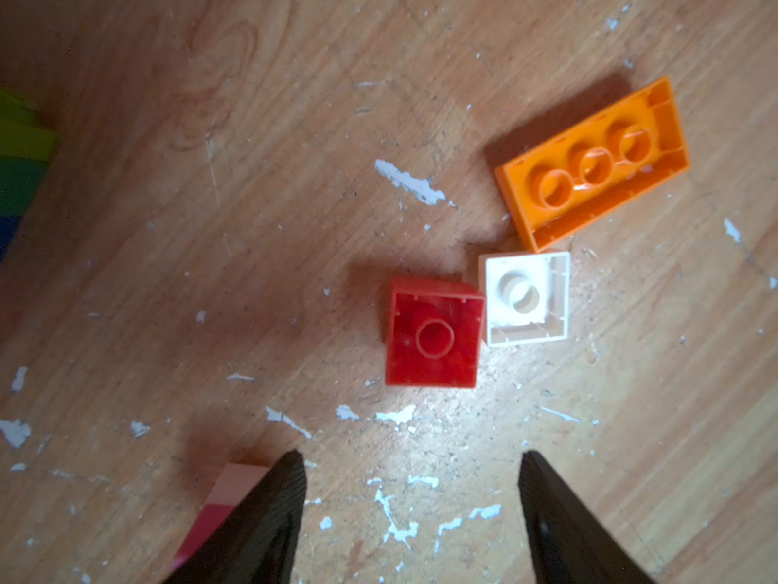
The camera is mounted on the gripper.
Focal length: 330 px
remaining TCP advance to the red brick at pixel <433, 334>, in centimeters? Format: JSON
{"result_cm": 3.1}
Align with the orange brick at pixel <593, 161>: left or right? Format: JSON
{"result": "right"}
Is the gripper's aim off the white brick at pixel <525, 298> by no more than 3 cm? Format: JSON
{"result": false}
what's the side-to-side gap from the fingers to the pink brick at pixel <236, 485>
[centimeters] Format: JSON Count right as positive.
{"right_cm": -6.7}
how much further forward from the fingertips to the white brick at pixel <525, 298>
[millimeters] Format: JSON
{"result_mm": 47}
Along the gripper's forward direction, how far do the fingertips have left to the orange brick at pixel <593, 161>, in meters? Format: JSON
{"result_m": 0.064}
